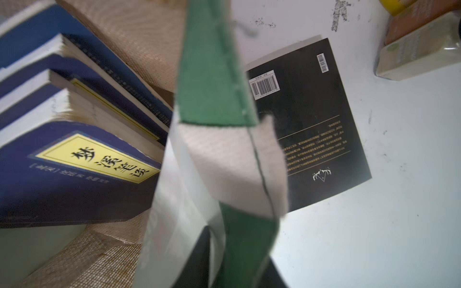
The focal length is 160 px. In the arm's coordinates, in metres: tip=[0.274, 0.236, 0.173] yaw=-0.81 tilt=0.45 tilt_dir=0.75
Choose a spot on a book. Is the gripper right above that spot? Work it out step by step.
Book: pixel (296, 88)
Spot straight below the gripper: (229, 174)
Gap right in the image: about 0.098 m
Gap up in the image: about 0.122 m
Image right, in the arm's axes = (cos(yaw), sin(yaw)) = (cos(-0.81), sin(-0.81)) = (0.689, -0.724)
Image up, in the arm's axes = (-sin(yaw), cos(yaw)) = (0.724, 0.689)
Move = gap right * image right + gap up * image up = 0.098 * (0.689, -0.724) + 0.122 * (0.724, 0.689) = (0.156, 0.013) m
New position = tip + move = (0.274, 0.236) + (0.156, 0.013) = (0.430, 0.249) m
Distance to move = sqrt(0.156^2 + 0.013^2) = 0.157 m
Lined up (within 0.02 m)? 0.157 >= 0.02, so no
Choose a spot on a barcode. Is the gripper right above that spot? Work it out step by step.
Barcode: pixel (320, 57)
Spot straight below the gripper: (229, 174)
Gap right in the image: about 0.132 m
Gap up in the image: about 0.165 m
Image right, in the arm's axes = (cos(yaw), sin(yaw)) = (cos(-0.81), sin(-0.81)) = (0.689, -0.724)
Image up, in the arm's axes = (-sin(yaw), cos(yaw)) = (0.724, 0.689)
Move = gap right * image right + gap up * image up = 0.132 * (0.689, -0.724) + 0.165 * (0.724, 0.689) = (0.210, 0.018) m
New position = tip + move = (0.274, 0.236) + (0.210, 0.018) = (0.484, 0.254) m
Distance to move = sqrt(0.210^2 + 0.018^2) = 0.211 m
Lined up (within 0.02 m)? 0.211 >= 0.02, so no
